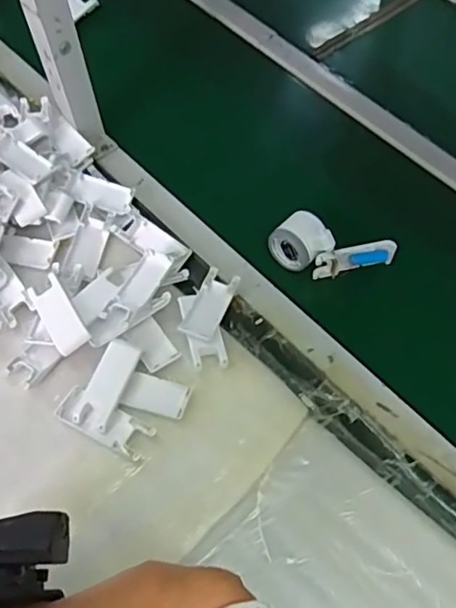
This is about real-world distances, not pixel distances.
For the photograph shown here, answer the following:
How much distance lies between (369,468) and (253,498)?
0.415 feet

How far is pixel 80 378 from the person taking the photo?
606 millimetres

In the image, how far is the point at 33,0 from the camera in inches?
24.91

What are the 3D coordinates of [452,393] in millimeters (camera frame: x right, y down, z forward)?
(312, 125, 743)

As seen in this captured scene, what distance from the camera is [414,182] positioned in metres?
0.787

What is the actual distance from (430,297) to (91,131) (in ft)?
1.728

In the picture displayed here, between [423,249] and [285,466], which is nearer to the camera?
[285,466]

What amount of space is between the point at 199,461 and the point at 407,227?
0.447m

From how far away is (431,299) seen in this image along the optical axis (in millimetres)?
761

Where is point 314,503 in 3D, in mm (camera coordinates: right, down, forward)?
(88, 204, 548)

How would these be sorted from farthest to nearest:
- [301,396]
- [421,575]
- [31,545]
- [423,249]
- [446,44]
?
1. [446,44]
2. [423,249]
3. [301,396]
4. [421,575]
5. [31,545]

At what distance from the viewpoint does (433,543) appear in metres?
0.522

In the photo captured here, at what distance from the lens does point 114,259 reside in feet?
2.286

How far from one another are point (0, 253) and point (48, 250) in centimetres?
5.6

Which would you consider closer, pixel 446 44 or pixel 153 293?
pixel 153 293

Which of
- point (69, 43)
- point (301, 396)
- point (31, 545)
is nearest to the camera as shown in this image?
point (31, 545)

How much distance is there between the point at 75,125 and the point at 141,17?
0.948 ft

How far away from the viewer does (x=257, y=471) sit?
22.14 inches

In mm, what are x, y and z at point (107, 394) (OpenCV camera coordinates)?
(-129, 98, 596)

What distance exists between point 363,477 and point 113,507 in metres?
0.256

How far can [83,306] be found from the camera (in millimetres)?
641

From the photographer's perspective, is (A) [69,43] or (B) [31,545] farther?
(A) [69,43]

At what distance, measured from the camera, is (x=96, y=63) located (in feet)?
3.235
